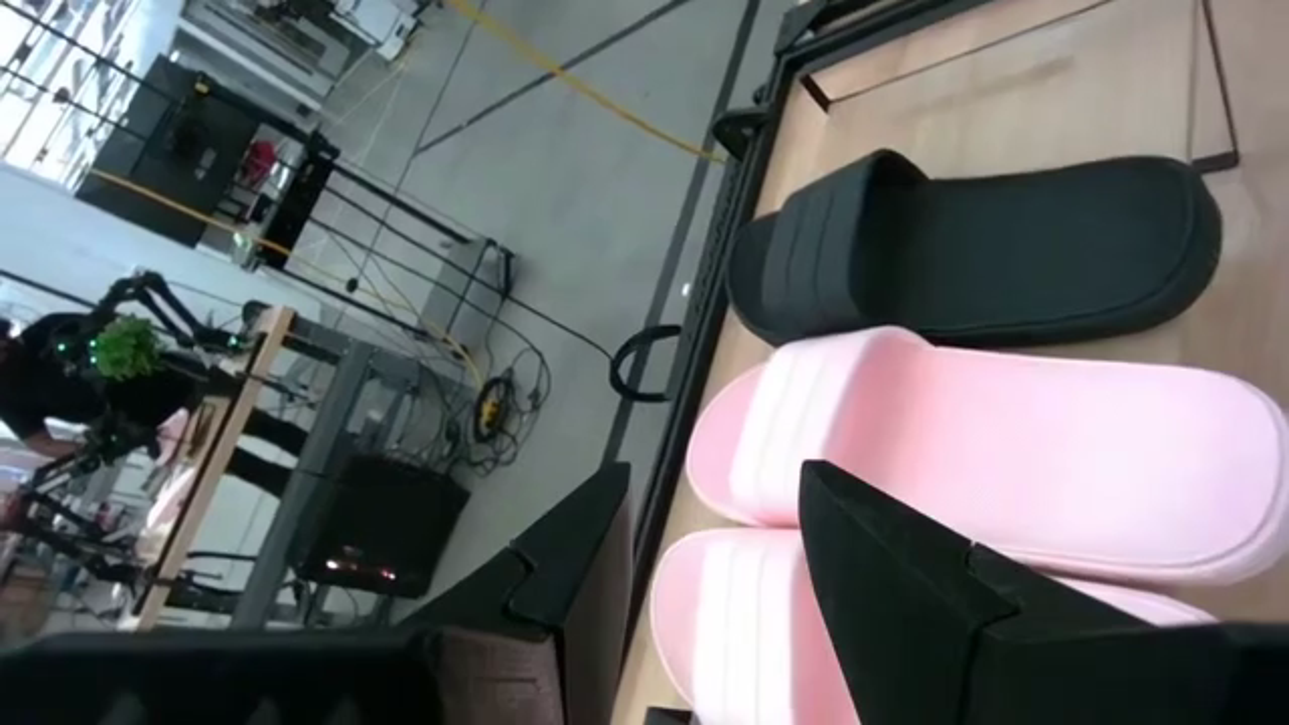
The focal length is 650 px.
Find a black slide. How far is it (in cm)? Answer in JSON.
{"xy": [987, 242], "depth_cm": 29.9}
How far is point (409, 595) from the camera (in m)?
2.50
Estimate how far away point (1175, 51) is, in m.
0.30
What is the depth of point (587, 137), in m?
3.01
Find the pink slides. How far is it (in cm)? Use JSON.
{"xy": [967, 454], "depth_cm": 26.3}
